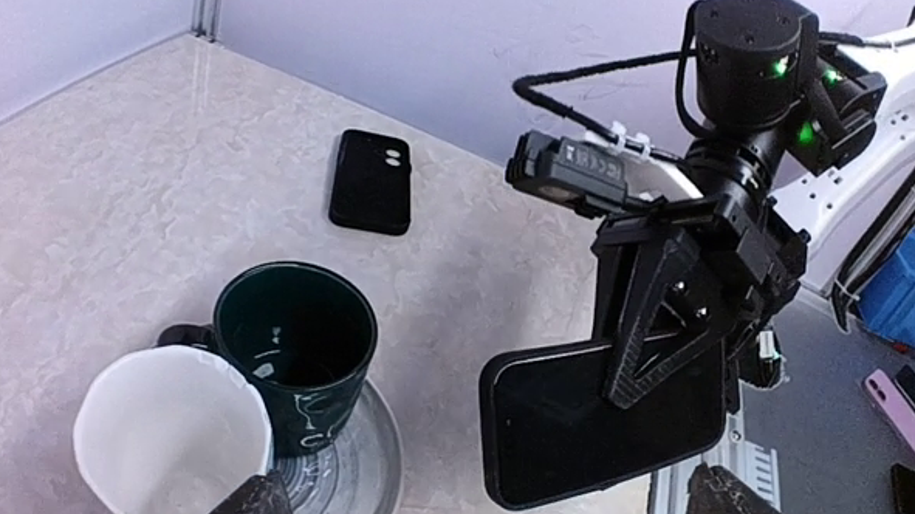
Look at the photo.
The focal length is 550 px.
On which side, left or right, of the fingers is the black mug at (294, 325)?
left
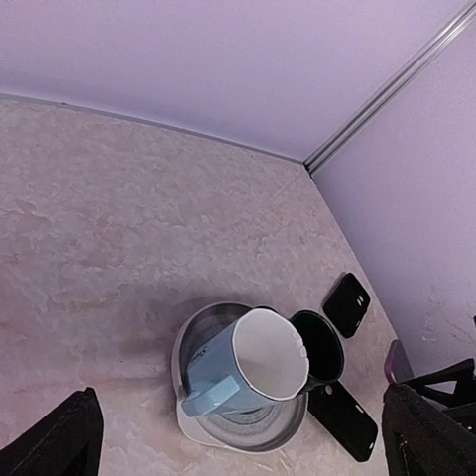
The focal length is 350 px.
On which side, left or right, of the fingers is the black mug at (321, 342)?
right
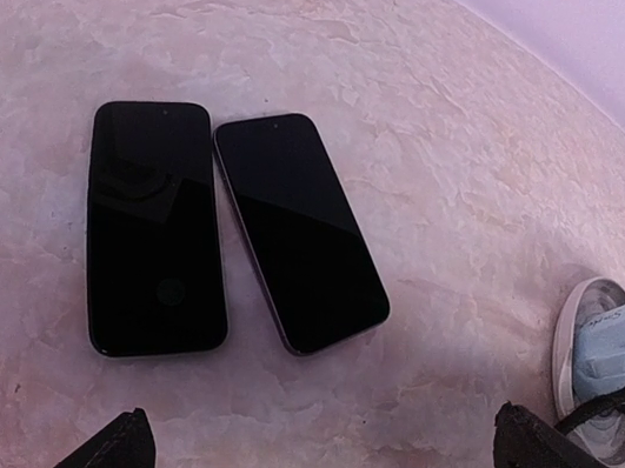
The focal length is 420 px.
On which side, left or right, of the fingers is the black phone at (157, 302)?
left
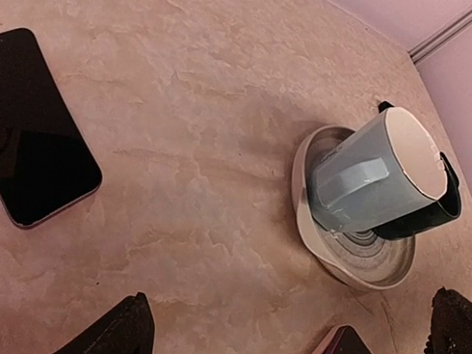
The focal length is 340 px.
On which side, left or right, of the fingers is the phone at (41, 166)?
left
